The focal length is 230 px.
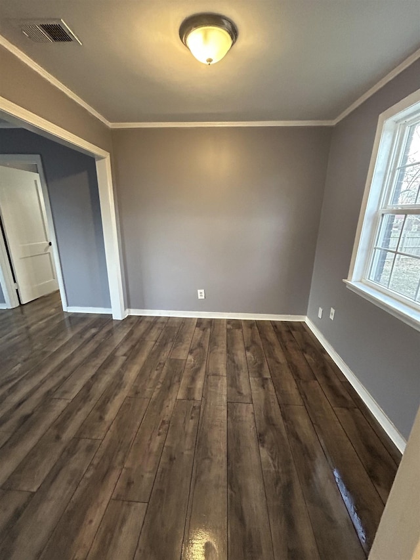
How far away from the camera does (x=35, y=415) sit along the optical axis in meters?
1.67

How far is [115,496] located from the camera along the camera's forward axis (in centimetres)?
120

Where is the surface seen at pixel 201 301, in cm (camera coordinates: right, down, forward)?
(-12, 30, 324)

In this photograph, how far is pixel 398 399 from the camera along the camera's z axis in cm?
153

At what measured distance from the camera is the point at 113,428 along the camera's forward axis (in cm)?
159

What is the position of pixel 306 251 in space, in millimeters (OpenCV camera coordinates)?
(1218, -366, 2941)

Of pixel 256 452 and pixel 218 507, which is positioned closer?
pixel 218 507

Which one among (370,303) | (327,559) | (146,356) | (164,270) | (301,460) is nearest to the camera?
(327,559)

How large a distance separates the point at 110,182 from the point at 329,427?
3216 millimetres

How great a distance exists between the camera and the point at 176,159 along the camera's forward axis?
110 inches

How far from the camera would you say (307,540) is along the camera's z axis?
105 centimetres

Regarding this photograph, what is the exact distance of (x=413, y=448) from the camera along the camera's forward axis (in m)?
0.73

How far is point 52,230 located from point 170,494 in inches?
127

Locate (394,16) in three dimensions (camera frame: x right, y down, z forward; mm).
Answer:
(955, -1369, 1205)

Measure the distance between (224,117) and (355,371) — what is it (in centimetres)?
281

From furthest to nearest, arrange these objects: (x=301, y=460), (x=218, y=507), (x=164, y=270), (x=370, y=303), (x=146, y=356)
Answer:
1. (x=164, y=270)
2. (x=146, y=356)
3. (x=370, y=303)
4. (x=301, y=460)
5. (x=218, y=507)

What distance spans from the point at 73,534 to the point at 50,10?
8.45 ft

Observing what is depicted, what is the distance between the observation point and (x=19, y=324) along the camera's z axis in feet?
9.96

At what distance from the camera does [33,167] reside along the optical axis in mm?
3754

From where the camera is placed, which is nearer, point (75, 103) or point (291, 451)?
point (291, 451)

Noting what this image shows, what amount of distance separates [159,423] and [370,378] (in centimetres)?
163

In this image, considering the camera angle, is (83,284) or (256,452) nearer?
(256,452)

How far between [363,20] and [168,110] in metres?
1.69
